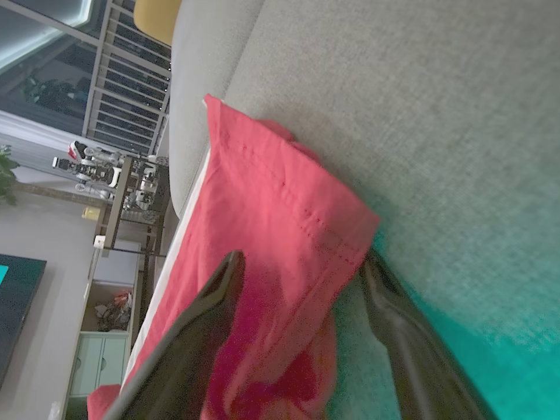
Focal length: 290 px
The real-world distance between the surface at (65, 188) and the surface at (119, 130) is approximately 0.87 meters.
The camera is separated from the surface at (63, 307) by 2.25 meters.
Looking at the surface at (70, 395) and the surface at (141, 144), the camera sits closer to the surface at (70, 395).
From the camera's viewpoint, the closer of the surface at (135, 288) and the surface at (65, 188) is the surface at (135, 288).
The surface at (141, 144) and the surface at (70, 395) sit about 2.66 meters from each other.
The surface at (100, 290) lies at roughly 2.27 meters from the camera.
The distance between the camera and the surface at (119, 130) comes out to 3.38 meters.
